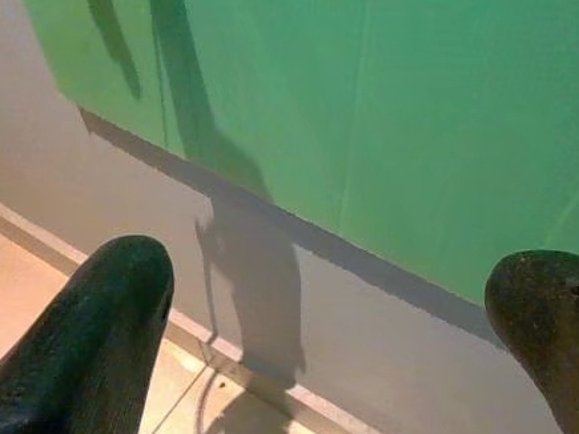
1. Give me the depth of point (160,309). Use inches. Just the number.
3.7
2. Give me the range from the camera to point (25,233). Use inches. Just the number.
35.6
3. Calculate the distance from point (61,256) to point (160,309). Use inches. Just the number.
33.5
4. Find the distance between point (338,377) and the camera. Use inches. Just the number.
23.7
